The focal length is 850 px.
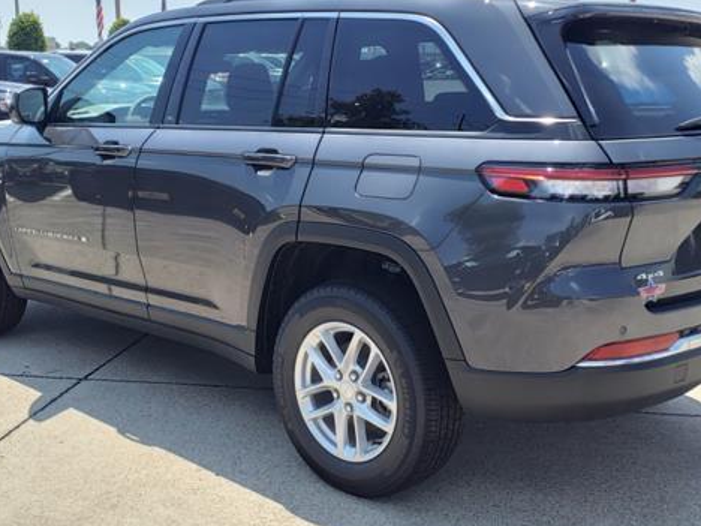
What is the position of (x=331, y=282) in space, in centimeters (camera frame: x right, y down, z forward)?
(-7, 7, 323)

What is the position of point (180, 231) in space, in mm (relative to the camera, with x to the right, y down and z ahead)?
(-752, -140, 3758)

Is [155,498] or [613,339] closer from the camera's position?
[613,339]

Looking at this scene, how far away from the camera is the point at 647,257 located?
265cm

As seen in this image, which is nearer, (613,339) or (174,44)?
(613,339)

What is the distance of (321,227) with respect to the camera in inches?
123

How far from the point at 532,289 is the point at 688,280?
568 millimetres

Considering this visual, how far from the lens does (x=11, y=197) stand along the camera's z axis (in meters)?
4.70

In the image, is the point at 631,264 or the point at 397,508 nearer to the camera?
the point at 631,264

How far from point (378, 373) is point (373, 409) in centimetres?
14

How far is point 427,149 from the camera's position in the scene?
113 inches

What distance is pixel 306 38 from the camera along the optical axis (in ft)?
11.2

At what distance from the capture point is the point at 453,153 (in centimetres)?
279

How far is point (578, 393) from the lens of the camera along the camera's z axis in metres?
2.69

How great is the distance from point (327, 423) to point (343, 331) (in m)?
0.41

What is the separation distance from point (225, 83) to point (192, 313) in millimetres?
1046

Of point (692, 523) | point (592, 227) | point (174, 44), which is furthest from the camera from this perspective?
point (174, 44)

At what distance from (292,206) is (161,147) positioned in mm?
935

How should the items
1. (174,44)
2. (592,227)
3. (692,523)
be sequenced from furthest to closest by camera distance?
1. (174,44)
2. (692,523)
3. (592,227)

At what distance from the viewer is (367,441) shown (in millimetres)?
3241

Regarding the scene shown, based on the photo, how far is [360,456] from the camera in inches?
126

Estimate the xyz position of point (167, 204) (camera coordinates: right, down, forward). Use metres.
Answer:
(-0.82, -0.26, 3.80)

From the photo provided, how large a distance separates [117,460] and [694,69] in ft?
9.24
